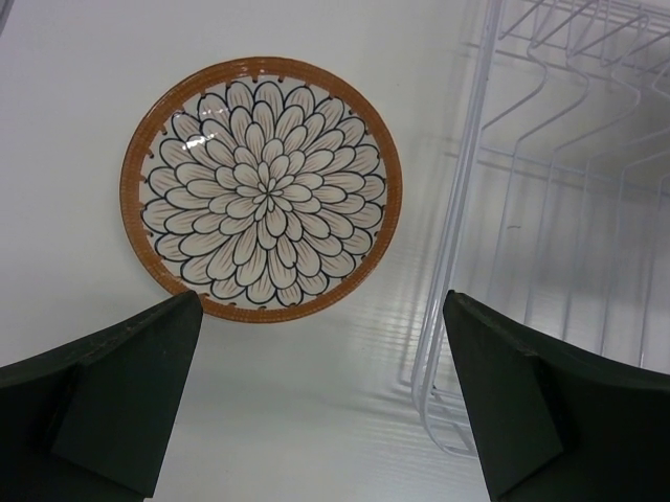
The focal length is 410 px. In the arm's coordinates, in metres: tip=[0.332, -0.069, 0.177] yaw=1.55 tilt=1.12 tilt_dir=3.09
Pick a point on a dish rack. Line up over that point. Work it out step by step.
Dish rack: at (557, 230)
Spot straight below the gripper: (313, 329)
Offset right in the picture ≈ 0.203 m
Offset up in the picture ≈ 0.080 m
Picture right, in the arm's axes = (cos(yaw), sin(yaw)) = (cos(1.55), sin(1.55)) = (0.021, 1.000)
Picture up, in the arm's axes = (-sin(yaw), cos(yaw)) = (-1.000, 0.021)
Move = offset right · picture right + offset up · picture up = 0.203 · (0.021, 1.000) + 0.080 · (-1.000, 0.021) = (-0.076, 0.205) m
Goal = tip + move = (0.332, -0.069) + (-0.076, 0.205) = (0.256, 0.136) m
Distance to move = √((-0.076)² + 0.205²) = 0.219 m
Lined up before the move (within 0.02 m)? 0.219 ≥ 0.02, so no
